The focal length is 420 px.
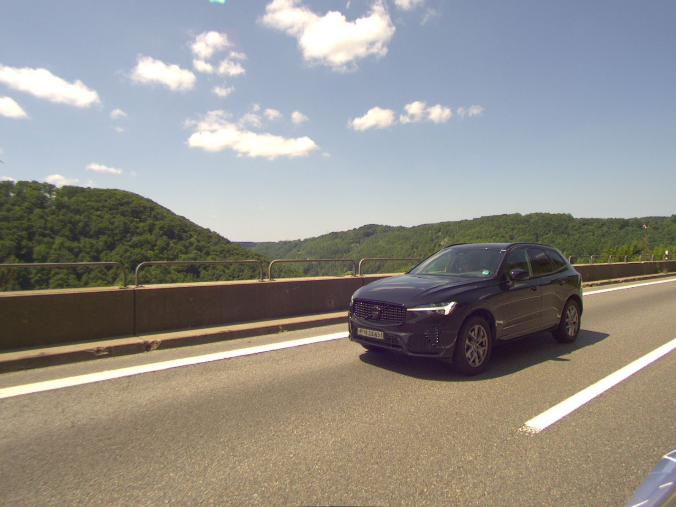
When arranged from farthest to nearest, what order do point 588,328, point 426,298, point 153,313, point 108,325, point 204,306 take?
point 588,328 → point 204,306 → point 153,313 → point 108,325 → point 426,298

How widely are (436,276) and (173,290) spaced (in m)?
4.29

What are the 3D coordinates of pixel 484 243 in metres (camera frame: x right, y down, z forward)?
(2.34, -0.15, 6.68)

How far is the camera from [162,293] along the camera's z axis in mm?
6906

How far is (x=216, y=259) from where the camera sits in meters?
7.72

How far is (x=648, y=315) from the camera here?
9545 millimetres

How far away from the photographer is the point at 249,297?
7922mm

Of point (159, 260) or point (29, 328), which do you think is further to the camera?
point (159, 260)

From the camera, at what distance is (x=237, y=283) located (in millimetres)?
7777

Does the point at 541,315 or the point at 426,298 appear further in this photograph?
the point at 541,315

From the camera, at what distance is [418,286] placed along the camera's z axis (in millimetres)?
5426

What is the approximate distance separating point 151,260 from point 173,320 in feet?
3.37

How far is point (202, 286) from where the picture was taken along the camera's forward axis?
24.1ft

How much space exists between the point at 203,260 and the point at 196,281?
410 millimetres

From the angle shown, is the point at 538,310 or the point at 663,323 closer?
the point at 538,310

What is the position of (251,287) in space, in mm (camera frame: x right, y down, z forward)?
(-1640, 612, 7959)

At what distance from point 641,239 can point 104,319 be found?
1695 inches

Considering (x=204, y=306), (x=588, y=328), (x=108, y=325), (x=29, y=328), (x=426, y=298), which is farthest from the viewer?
(x=588, y=328)

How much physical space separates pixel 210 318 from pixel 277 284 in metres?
1.49

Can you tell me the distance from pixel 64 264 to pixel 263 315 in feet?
11.0

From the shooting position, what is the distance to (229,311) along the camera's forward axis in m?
7.69

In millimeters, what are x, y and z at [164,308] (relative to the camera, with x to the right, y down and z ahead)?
(-2861, 872, 6938)

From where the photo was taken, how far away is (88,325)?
6.22 m
